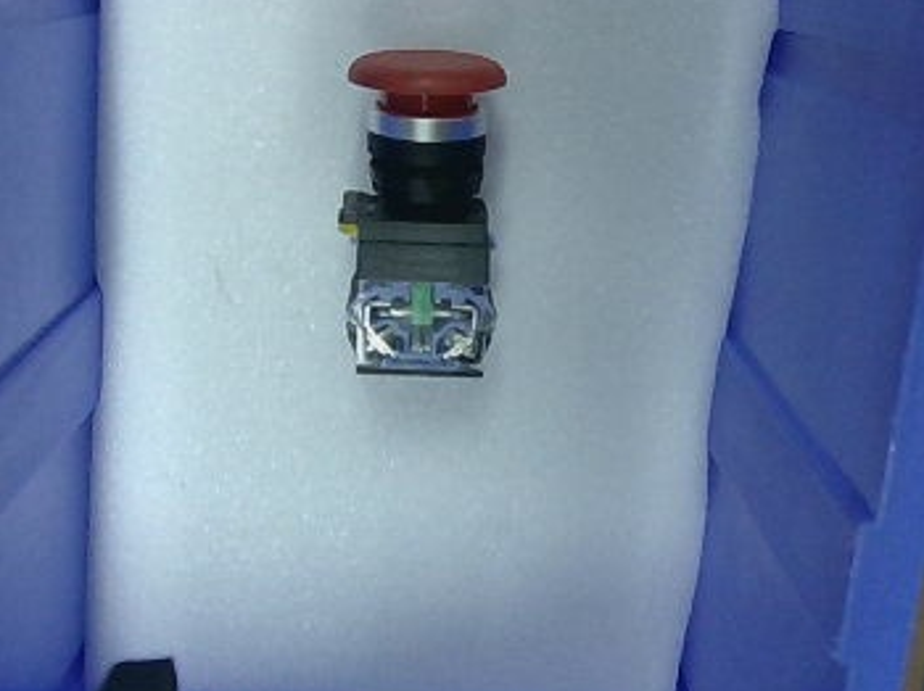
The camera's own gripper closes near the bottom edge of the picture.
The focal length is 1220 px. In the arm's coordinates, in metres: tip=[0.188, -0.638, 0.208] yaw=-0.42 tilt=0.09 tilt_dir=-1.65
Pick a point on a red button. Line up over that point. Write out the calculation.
Red button: at (423, 83)
Where the gripper would land: (499, 330)
Error right in the image ≈ -0.018 m
Error up in the image ≈ 0.071 m
Image right, in the arm's axes = (cos(yaw), sin(yaw)) = (cos(-0.42), sin(-0.42)) = (0.913, -0.408)
Image up, in the arm's axes = (-sin(yaw), cos(yaw)) = (0.408, 0.913)
Move = error right × image right + error up × image up = -0.018 × (0.913, -0.408) + 0.071 × (0.408, 0.913) = (0.013, 0.072) m
Goal = tip + move = (0.188, -0.638) + (0.013, 0.072) = (0.201, -0.566) m
Distance to move = √(0.013² + 0.072²) = 0.073 m
Lined up to begin with (within 0.02 m)? 0.073 ≥ 0.02, so no
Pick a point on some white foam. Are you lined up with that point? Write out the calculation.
White foam: at (318, 531)
Where the gripper would land: (499, 330)
Error right in the image ≈ -0.053 m
Error up in the image ≈ -0.058 m
Image right, in the arm's axes = (cos(yaw), sin(yaw)) = (cos(-0.42), sin(-0.42)) = (0.913, -0.408)
Image up, in the arm's axes = (-sin(yaw), cos(yaw)) = (0.408, 0.913)
Move = error right × image right + error up × image up = -0.053 × (0.913, -0.408) + (-0.058) × (0.408, 0.913) = (-0.072, -0.031) m
Goal = tip + move = (0.188, -0.638) + (-0.072, -0.031) = (0.116, -0.669) m
Distance to move = √((-0.072)² + (-0.031)²) = 0.078 m
Lined up (within 0.02 m)? 0.078 ≥ 0.02, so no
